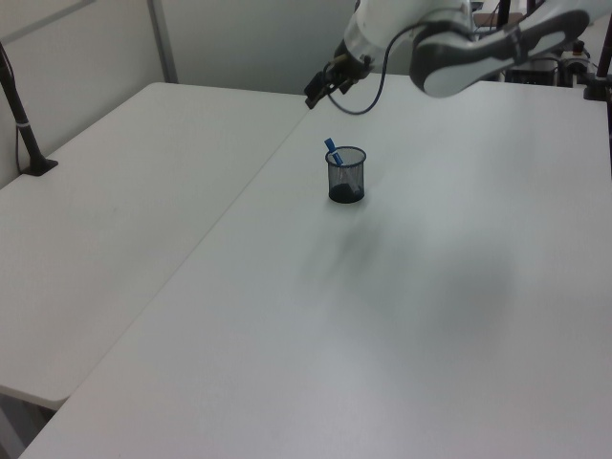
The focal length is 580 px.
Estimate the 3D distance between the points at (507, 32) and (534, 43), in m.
0.041
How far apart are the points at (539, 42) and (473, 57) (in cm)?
9.2
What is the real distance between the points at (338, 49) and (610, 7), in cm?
42.2
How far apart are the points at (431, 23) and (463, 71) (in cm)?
9.5
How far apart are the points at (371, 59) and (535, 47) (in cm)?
26.1
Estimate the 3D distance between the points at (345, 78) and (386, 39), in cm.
14.5
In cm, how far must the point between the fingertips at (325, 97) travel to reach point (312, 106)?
5.0
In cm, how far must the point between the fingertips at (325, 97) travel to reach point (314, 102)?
5.4
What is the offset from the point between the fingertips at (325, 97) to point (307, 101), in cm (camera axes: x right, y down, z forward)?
-3.6, 1.8, -3.7
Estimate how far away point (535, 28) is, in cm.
82.4
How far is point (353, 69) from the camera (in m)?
1.016
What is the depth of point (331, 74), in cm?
105.0
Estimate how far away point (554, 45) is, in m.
0.846
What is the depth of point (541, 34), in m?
0.826
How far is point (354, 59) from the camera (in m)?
1.002
